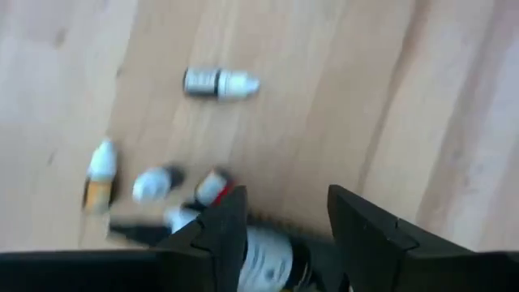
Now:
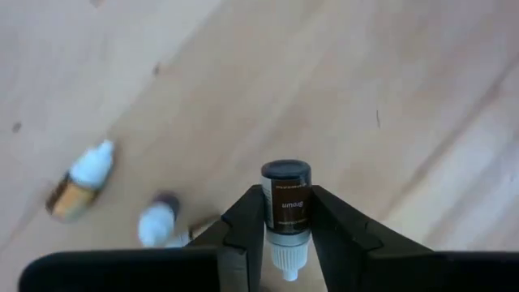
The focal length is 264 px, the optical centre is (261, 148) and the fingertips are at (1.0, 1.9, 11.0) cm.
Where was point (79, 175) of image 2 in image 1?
[93, 174]
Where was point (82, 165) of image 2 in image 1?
[92, 166]
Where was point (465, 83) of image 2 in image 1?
out of view
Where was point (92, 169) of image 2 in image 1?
[101, 166]
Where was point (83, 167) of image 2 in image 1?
[94, 167]
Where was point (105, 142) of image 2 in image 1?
[103, 143]
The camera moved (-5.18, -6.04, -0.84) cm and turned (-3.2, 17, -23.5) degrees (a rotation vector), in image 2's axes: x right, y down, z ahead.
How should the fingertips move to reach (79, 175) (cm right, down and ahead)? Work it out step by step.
Match in image 1: (93, 174)
Lens distortion: small
Corrected for the turn = (93, 174) rotated by (3.2, -17, 23.5) degrees = (-38, 56)
Shift in y = 56 - 175 = -119 px
Pixels from centre = 56 - 148 = -92 px
Depth = (focal length * move down - pixels from centre * move ahead) / shift = (264 * (-6.04) - (-92) * (-0.84)) / (-119) = (-1594.56 - 77.28) / (-119) = -1671.84 / (-119) = 14.0 cm
Right of the camera: about -9.8 cm
Down from the camera: about 1.4 cm
Offset = (right, down, depth) - fingertips = (-9.8, 1.4, 14.0) - (1.0, 1.9, 11.0) = (-10.8, -0.5, 3.0) cm
Between the fingers? no
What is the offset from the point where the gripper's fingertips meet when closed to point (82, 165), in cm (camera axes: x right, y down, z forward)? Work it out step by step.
Match in image 1: (92, 166)
Lens distortion: small
Corrected for the turn = (92, 166) rotated by (3.2, -17, 23.5) degrees = (-35, 46)
Shift in y = 46 - 165 = -119 px
Pixels from centre = 46 - 148 = -102 px
Depth = (focal length * move down - pixels from centre * move ahead) / shift = (264 * (-6.04) - (-102) * (-0.84)) / (-119) = (-1594.56 - 85.68) / (-119) = -1680.24 / (-119) = 14.1 cm
Right of the camera = (x - centre x) * depth / focal length = (82 - 261) * 14.1 / 264 = -9.6 cm
Down from the camera = (y - centre y) * depth / focal length = (165 - 148) * 14.1 / 264 = 0.9 cm
Offset = (right, down, depth) - fingertips = (-9.6, 0.9, 14.1) - (1.0, 1.9, 11.0) = (-10.6, -1.0, 3.1) cm
Between the fingers? no
